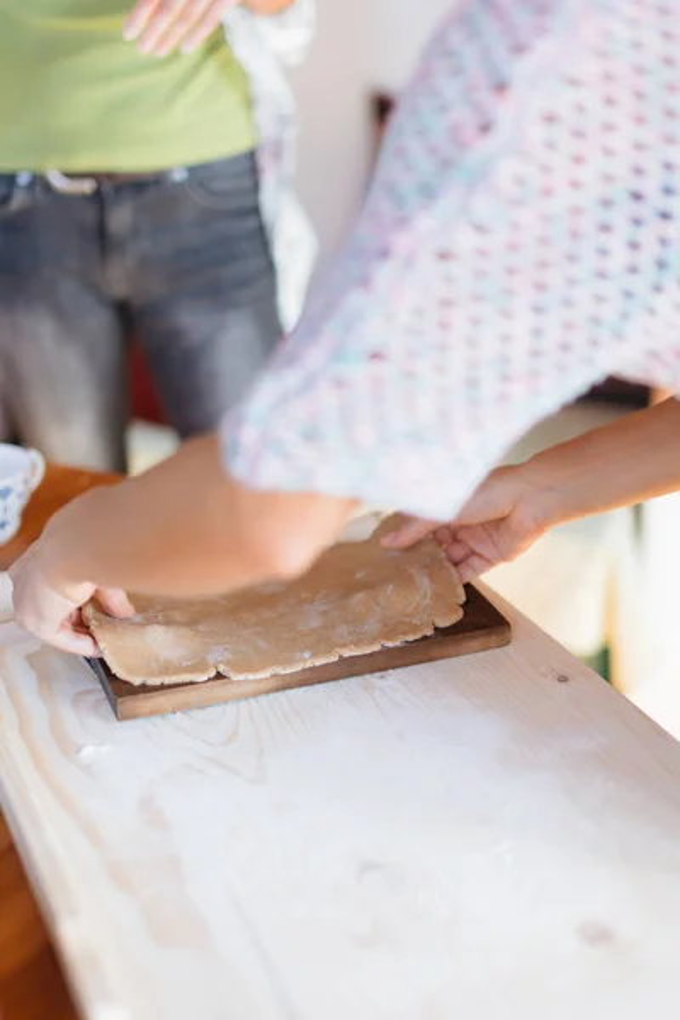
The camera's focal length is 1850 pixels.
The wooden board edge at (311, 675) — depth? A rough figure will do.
141 cm

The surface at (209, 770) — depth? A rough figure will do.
132 cm

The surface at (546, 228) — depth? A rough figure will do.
106 cm

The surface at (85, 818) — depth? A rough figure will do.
126 cm

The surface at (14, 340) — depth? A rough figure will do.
188 cm

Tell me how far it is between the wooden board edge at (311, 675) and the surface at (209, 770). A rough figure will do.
13 cm

